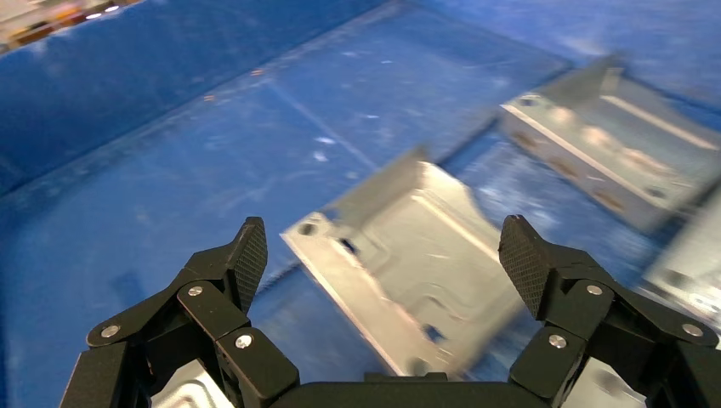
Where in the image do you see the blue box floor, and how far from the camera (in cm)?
<169, 187>, 27.4 cm

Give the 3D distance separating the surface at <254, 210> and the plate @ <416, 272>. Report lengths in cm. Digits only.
11.8

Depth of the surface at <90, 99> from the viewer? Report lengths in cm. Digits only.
29.3

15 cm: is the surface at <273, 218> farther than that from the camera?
Yes

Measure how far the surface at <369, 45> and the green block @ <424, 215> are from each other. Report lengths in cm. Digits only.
No green block in this image

